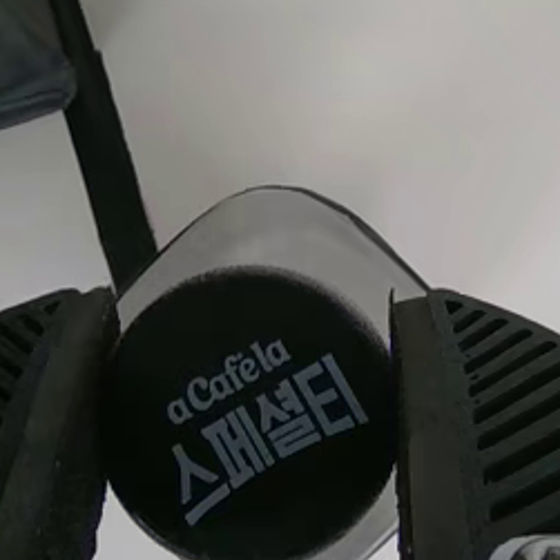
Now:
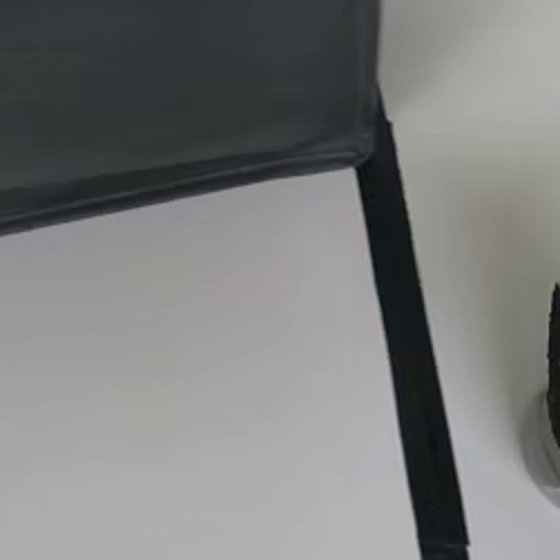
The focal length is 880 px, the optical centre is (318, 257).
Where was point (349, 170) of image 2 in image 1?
[58, 113]
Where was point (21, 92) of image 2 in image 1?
out of view
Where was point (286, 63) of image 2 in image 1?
out of view
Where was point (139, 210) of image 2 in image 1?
out of view
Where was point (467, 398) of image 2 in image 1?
hidden
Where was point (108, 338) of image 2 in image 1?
out of view
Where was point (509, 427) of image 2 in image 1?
hidden
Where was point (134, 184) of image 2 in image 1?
out of view
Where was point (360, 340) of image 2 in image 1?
hidden
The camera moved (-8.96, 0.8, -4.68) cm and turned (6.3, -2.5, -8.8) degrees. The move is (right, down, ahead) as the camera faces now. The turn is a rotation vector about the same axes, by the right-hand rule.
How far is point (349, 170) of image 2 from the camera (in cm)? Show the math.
Same point in image 1: (58, 113)
Lens distortion: small
Corrected for the turn = (58, 113) rotated by (-6.3, 2.5, 8.8) degrees = (119, 178)
Shift in x = 119 - 349 = -230 px
Pixels from centre = 119 - 318 = -199 px
Depth = (focal length * move right - pixels from centre * move ahead) / shift = (880 * (-8.96) - (-199) * (-4.68)) / (-230) = (-7884.8 - 931.32) / (-230) = -8816.12 / (-230) = 38.3 cm
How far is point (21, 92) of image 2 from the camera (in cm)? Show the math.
Same point in image 1: out of view, so can't triangulate
Depth by eye ~ 25.7 cm
